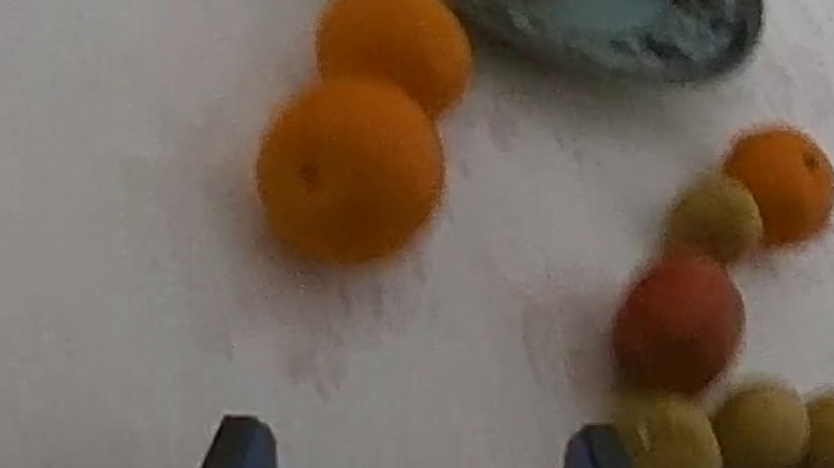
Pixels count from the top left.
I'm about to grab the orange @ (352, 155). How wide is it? Approximately 1.3 inches.
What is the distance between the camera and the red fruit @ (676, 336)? Approximately 6.9 inches.
